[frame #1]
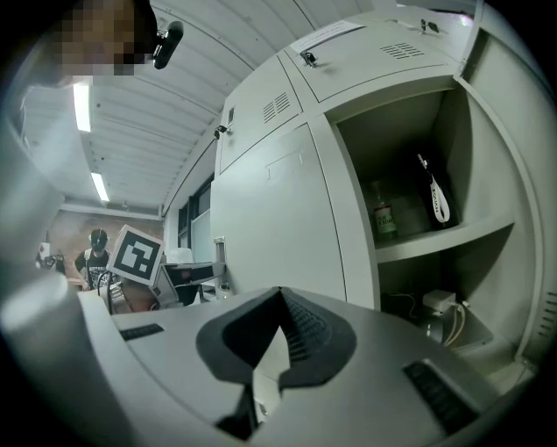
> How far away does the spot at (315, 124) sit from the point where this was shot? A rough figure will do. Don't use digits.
Seven inches
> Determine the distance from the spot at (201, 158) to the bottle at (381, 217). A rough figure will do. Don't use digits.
Ninety-two inches
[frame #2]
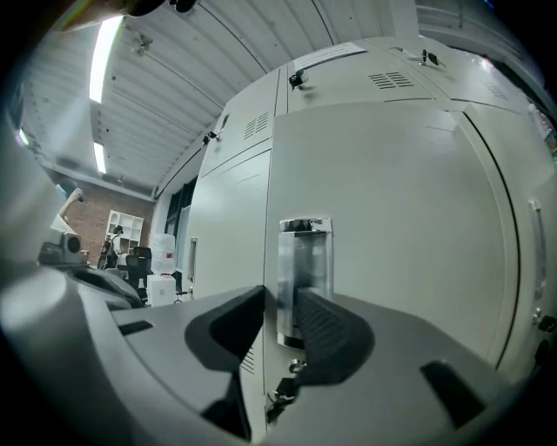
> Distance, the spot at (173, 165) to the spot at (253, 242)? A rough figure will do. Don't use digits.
One hundred thirty-six inches
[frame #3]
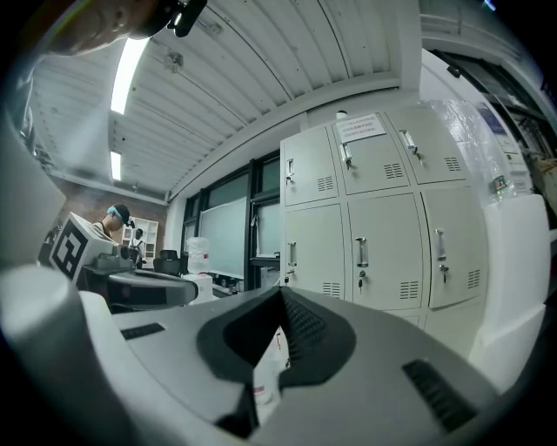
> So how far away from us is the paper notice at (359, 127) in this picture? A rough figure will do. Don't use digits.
Twenty inches
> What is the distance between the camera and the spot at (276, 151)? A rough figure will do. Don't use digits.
Seventy inches
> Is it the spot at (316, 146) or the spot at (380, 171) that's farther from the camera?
The spot at (316, 146)
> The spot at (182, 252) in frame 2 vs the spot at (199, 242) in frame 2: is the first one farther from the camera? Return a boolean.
True
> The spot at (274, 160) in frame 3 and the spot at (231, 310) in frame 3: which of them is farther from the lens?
The spot at (274, 160) in frame 3
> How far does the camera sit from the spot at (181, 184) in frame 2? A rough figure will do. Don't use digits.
One hundred five inches
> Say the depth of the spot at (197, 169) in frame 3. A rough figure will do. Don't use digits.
Ninety-five inches
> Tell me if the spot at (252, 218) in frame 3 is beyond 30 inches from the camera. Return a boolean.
True
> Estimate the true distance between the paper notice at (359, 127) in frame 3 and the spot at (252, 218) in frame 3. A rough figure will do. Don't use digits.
Sixty inches
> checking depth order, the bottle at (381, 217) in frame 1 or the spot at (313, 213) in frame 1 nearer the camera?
The spot at (313, 213) in frame 1
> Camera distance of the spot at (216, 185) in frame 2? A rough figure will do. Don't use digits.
Eleven inches
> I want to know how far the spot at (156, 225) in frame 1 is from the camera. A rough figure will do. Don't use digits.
One hundred thirty inches
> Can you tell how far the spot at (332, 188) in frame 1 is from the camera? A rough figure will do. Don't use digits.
Six inches
